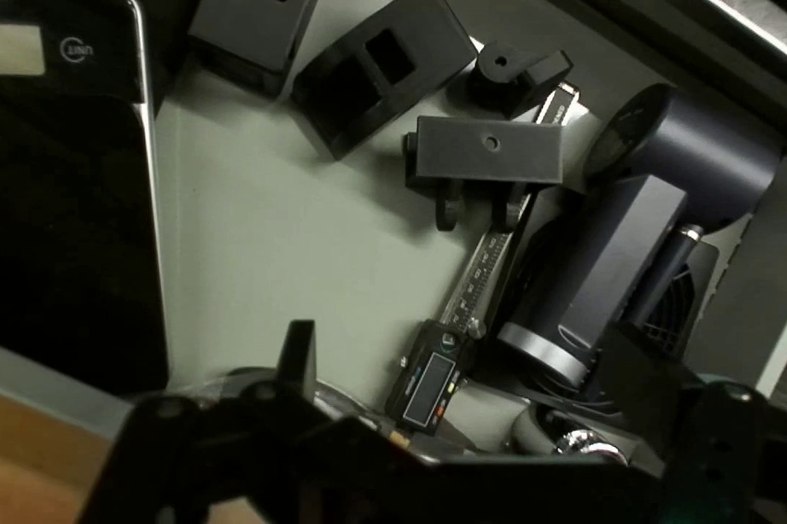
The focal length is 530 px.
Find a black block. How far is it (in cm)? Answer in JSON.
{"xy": [404, 52], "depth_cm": 25.5}
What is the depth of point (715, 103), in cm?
32.8
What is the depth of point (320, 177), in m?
0.299
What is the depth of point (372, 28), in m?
0.253
